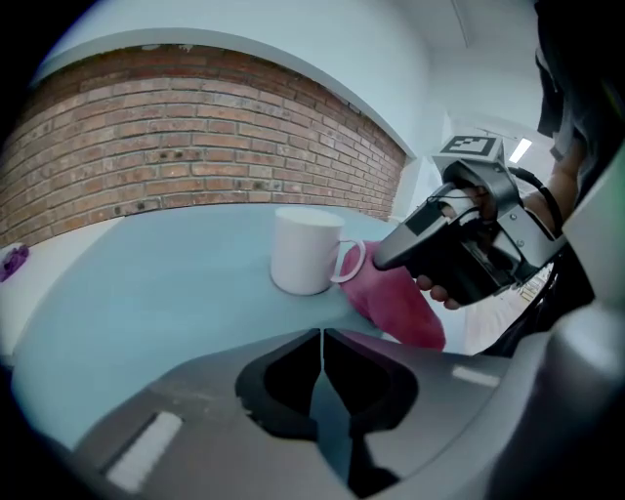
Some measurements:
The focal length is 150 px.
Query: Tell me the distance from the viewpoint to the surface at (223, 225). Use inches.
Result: In this image, the depth of the surface at (223, 225) is roughly 13.5 in.
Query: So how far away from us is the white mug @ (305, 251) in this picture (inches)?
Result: Relative to the camera, the white mug @ (305, 251) sits at a depth of 5.8 in.
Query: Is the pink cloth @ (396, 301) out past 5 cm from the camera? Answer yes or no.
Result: yes
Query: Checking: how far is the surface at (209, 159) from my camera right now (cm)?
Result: Relative to the camera, the surface at (209, 159) sits at a depth of 42.7 cm.
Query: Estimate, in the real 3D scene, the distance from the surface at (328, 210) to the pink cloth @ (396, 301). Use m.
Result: The surface at (328, 210) and the pink cloth @ (396, 301) are 0.682 m apart.
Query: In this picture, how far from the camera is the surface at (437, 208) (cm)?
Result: From the viewpoint of this photo, the surface at (437, 208) is 9.8 cm away.
